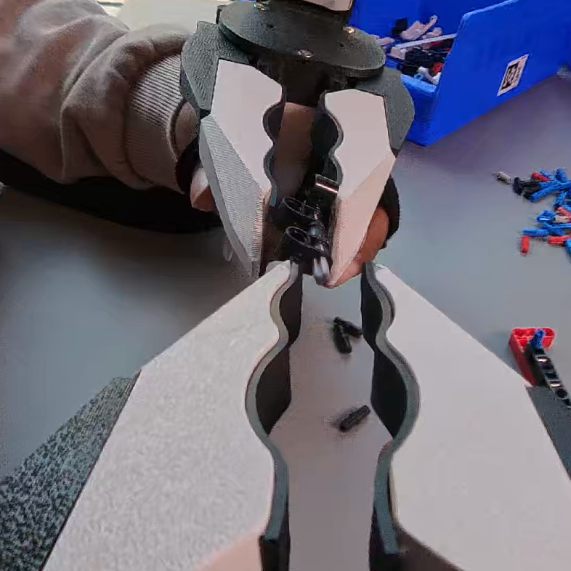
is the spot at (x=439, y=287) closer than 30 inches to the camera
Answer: Yes
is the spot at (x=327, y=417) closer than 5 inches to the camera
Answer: No
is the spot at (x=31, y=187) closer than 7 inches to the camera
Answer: No
